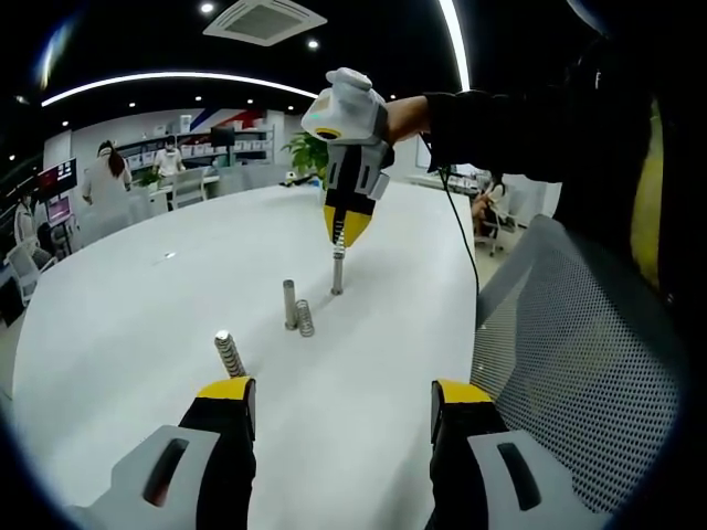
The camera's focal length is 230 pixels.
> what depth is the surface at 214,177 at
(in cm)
244.6 cm.
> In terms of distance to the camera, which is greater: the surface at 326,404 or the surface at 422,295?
The surface at 422,295.
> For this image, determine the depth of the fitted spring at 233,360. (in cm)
16.6 cm.
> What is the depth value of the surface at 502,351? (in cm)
21.3 cm.
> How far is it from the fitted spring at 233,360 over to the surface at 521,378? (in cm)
25.9 cm.
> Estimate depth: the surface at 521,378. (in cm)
15.9 cm.
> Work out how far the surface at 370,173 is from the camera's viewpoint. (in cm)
24.1 cm.
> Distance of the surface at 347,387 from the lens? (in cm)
19.1 cm.
